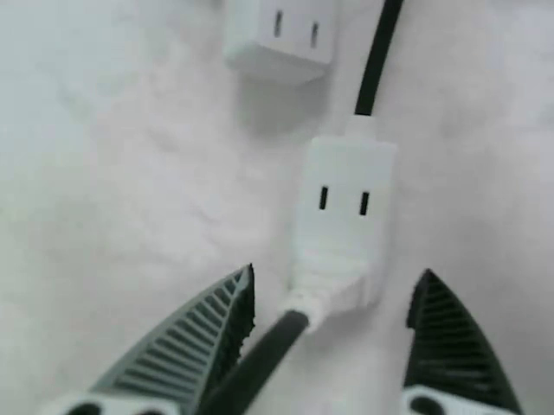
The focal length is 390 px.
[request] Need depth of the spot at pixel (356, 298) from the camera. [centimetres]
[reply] 11.0cm
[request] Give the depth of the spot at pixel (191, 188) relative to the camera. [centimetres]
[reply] 14.5cm
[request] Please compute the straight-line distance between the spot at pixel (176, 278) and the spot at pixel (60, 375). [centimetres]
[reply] 6.7cm
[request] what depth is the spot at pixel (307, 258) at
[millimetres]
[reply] 112mm
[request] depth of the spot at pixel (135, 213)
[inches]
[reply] 5.9in
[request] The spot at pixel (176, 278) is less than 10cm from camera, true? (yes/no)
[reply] no
